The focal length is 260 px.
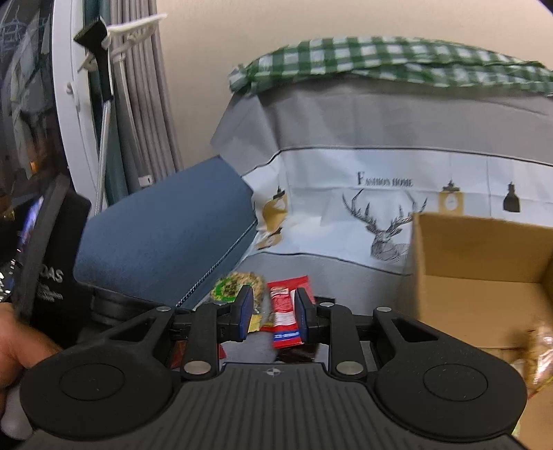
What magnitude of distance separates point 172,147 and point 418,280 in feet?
3.201

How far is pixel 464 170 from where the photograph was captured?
1.437 feet

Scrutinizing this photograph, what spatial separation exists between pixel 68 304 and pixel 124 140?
733 millimetres

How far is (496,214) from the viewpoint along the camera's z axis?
16.06 inches

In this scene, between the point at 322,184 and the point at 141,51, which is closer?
the point at 322,184

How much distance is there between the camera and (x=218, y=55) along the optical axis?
0.726 metres

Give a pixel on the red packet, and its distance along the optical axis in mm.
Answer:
(285,308), 332 mm

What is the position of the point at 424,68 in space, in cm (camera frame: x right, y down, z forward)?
(32.8, -35.8, 40.6)

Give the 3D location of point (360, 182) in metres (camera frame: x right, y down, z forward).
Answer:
(0.189, -0.110, 0.534)

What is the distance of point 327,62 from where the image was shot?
0.483 meters

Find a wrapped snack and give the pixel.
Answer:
(539,350)

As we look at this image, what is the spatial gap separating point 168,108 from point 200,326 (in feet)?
3.355

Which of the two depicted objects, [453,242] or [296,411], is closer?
[296,411]

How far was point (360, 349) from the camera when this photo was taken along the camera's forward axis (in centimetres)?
6.5

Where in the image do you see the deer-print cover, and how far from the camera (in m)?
[391, 194], 0.521 m

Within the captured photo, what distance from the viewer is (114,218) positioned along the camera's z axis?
1.041ft

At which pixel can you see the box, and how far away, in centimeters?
[484,249], 28.2 centimeters

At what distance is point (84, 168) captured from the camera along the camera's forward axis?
0.815 metres

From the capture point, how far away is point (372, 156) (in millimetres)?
521

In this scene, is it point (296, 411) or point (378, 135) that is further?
point (378, 135)

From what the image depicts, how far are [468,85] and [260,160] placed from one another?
0.513 metres
